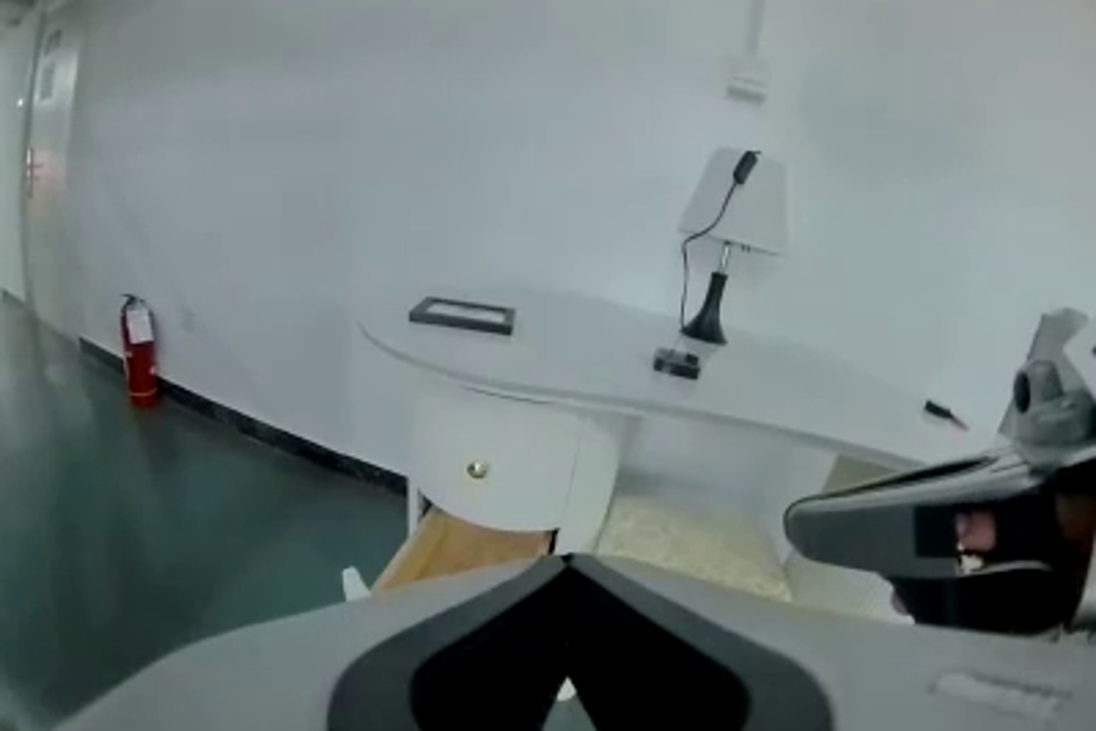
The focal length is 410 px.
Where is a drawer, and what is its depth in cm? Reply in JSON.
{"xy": [490, 460], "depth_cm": 55.7}
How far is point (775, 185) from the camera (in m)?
0.691
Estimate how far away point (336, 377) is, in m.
1.184
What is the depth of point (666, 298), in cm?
97.3
